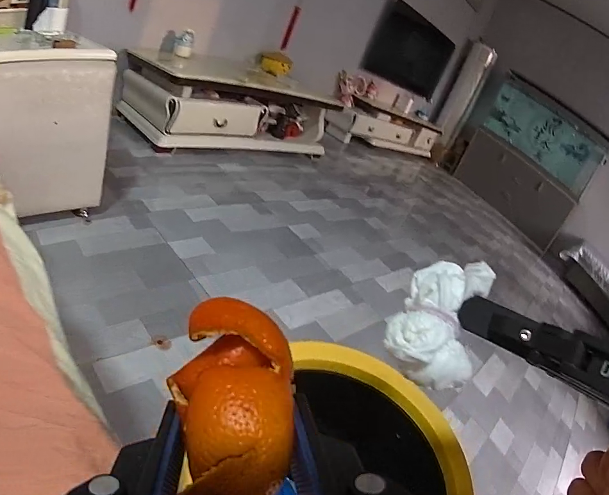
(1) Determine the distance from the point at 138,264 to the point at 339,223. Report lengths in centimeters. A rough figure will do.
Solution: Estimated: 113 cm.
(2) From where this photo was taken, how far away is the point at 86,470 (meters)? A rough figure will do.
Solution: It's 0.22 m away.
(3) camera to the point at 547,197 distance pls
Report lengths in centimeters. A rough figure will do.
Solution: Looks like 400 cm.
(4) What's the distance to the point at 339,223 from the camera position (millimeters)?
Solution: Roughly 2043 mm.
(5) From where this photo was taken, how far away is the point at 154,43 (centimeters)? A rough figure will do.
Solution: The point at 154,43 sits about 213 cm away.
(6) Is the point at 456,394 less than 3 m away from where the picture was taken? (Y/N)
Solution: Y.
